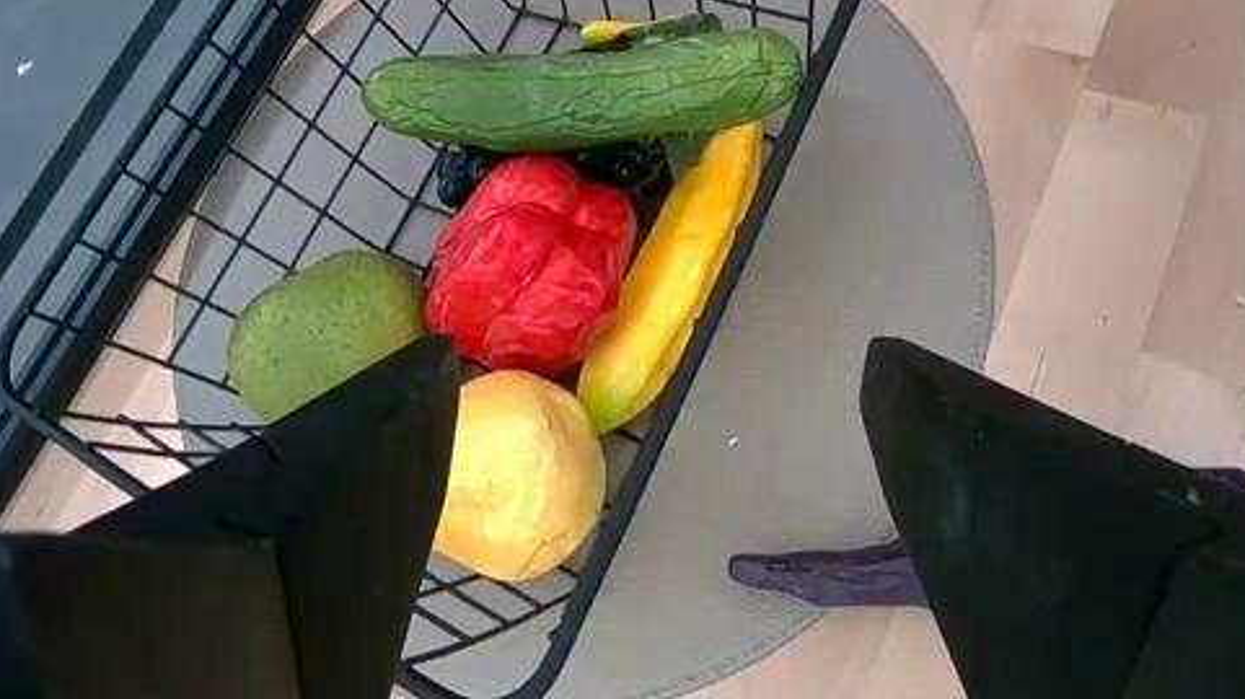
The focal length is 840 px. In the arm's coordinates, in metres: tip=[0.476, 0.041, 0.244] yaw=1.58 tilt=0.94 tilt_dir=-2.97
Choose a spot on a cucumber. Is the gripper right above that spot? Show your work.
Cucumber: pixel (581, 94)
Where the gripper would land: (757, 636)
Gap right in the picture ≈ -0.033 m
Gap up in the picture ≈ 0.148 m
Picture right, in the arm's axes = (cos(yaw), sin(yaw)) = (cos(1.58), sin(1.58)) = (-0.009, 1.000)
Picture up, in the arm's axes = (-sin(yaw), cos(yaw)) = (-1.000, -0.009)
Move = gap right × picture right + gap up × picture up = -0.033 × (-0.009, 1.000) + 0.148 × (-1.000, -0.009) = (-0.148, -0.034) m
Target = tip + move = (0.476, 0.041) + (-0.148, -0.034) = (0.328, 0.007) m
Distance to move = √((-0.148)² + (-0.034)²) = 0.152 m
Lined up (within 0.02 m)? 0.152 ≥ 0.02, so no
